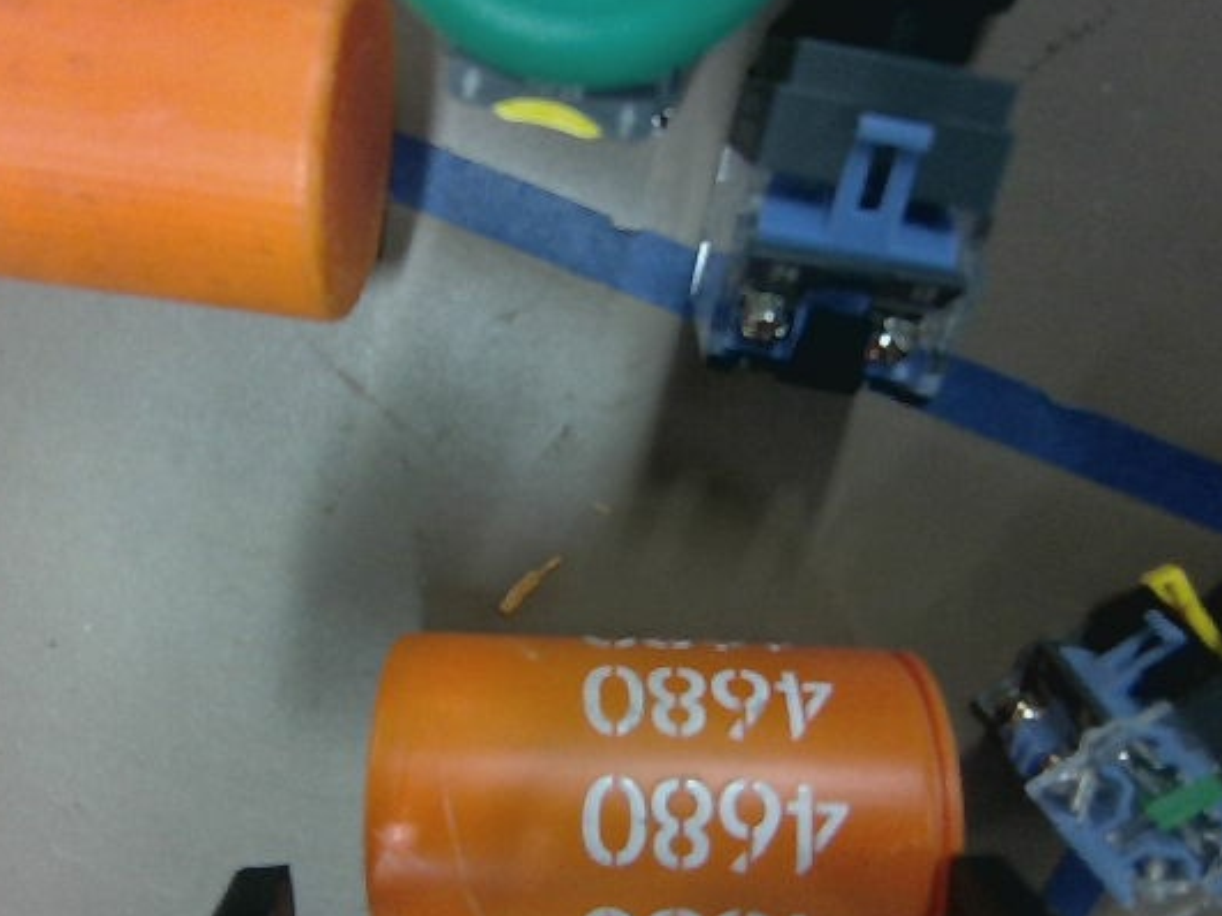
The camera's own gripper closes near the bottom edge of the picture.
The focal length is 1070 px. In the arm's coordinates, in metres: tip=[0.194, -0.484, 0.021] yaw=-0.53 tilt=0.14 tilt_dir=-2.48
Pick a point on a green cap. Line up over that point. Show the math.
Green cap: at (581, 1)
Going straight down, the gripper lands at: (611, 883)
Gap right in the image ≈ -0.003 m
Gap up in the image ≈ 0.113 m
Image right, in the arm's axes = (cos(yaw), sin(yaw)) = (cos(-0.53), sin(-0.53)) = (0.863, -0.506)
Image up, in the arm's axes = (-sin(yaw), cos(yaw)) = (0.506, 0.863)
Move = gap right × image right + gap up × image up = -0.003 × (0.863, -0.506) + 0.113 × (0.506, 0.863) = (0.055, 0.099) m
New position = tip + move = (0.194, -0.484) + (0.055, 0.099) = (0.249, -0.385) m
Length of the move = √(0.055² + 0.099²) = 0.113 m
Lined up already (within 0.02 m)? 0.113 ≥ 0.02, so no
